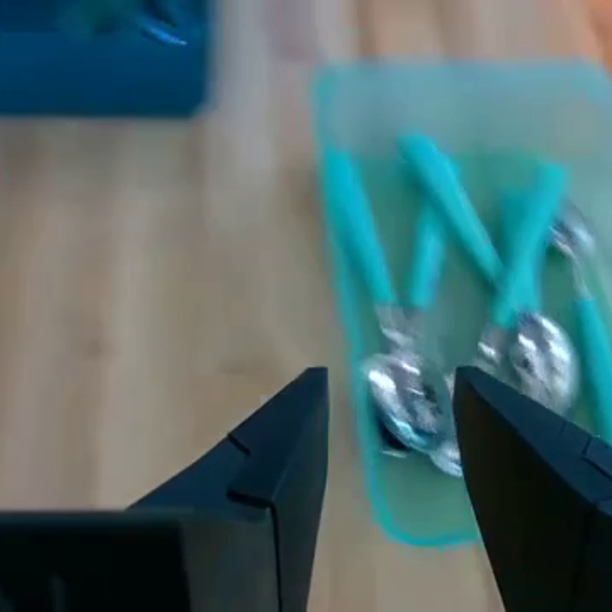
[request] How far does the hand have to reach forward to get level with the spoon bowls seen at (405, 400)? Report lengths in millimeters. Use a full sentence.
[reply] Depth-wise, along the approach, the spoon bowls seen at (405, 400) lie in front of the fingers by 140 mm.
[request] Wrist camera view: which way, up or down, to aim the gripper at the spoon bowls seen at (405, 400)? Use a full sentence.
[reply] To point right at the spoon bowls seen at (405, 400), the image-frame shift for the gripper is down.
